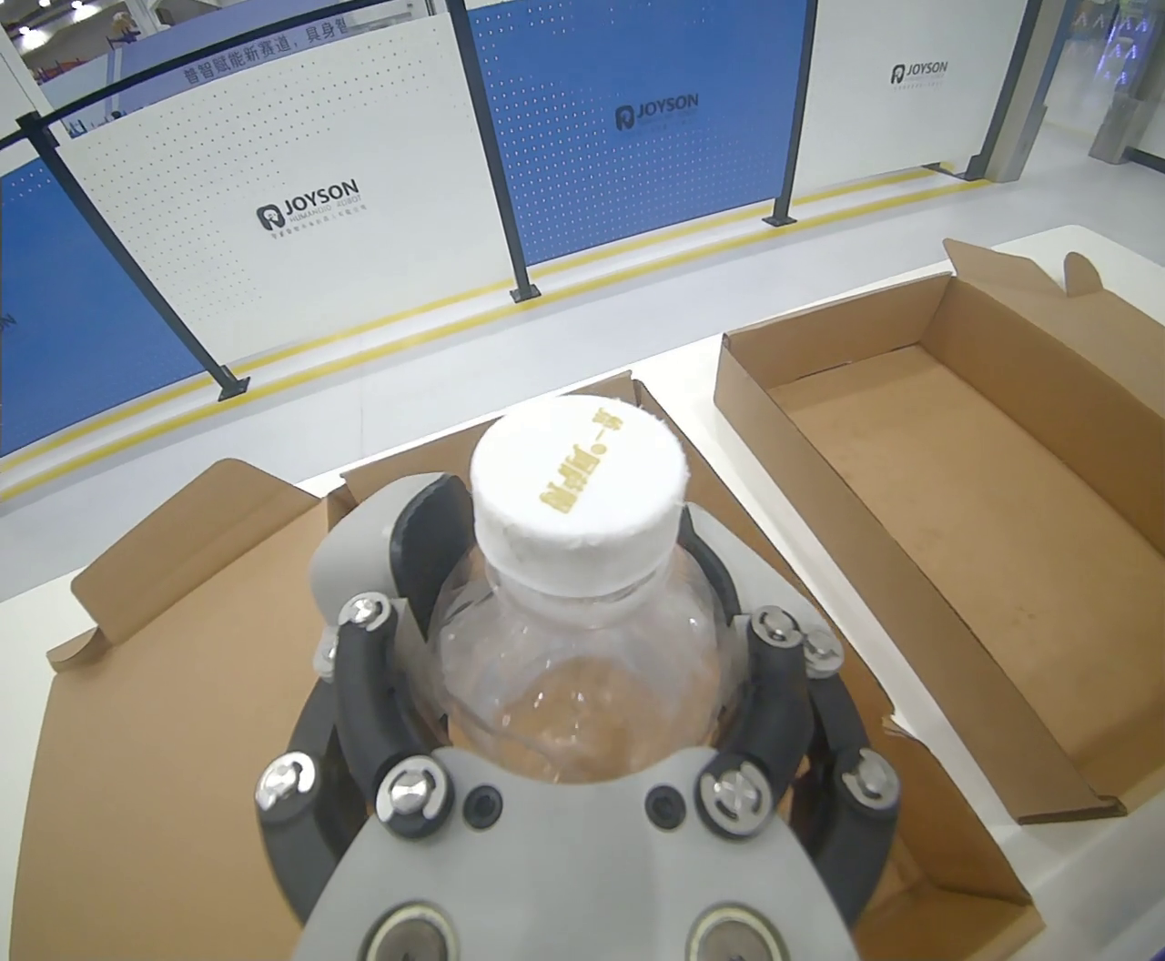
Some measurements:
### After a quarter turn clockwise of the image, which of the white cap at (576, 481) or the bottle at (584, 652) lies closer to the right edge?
The white cap

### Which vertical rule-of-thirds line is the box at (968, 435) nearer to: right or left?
Right

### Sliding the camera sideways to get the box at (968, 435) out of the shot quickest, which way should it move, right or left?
Left

